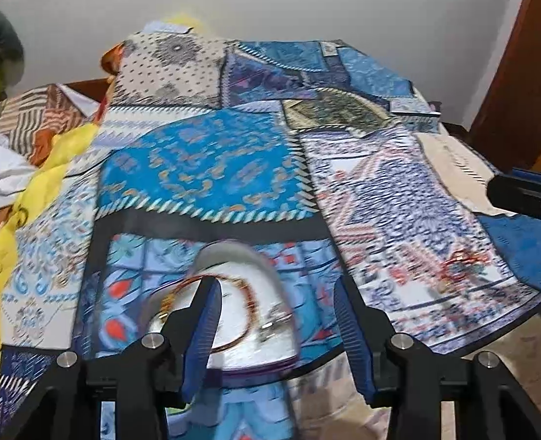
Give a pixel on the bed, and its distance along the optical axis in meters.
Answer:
[239,177], 0.308 meters

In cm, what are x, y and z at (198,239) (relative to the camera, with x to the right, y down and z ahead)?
(-6.2, 1.7, 25.1)

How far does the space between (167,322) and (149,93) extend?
539 millimetres

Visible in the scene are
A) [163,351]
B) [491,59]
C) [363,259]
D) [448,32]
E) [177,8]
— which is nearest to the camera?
[163,351]

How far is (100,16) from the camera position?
1002 millimetres

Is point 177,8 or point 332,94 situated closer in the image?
point 332,94

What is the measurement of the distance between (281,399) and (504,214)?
338 mm

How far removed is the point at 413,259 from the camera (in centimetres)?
21.6

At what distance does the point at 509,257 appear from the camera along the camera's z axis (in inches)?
8.99

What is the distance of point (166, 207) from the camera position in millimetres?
257

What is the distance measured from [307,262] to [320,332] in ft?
0.233

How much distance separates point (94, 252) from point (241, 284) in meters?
0.133

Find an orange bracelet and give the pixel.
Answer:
[251, 299]

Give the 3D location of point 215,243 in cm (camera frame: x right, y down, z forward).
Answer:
(-3.9, 1.7, 21.2)

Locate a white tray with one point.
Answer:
(265, 354)

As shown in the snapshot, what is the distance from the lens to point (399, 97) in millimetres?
708

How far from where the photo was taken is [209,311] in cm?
10.2

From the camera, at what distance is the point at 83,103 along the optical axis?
2.447 feet

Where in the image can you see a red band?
(464, 260)

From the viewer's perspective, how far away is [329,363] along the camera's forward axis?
6.71 inches

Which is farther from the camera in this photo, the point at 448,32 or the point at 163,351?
the point at 448,32
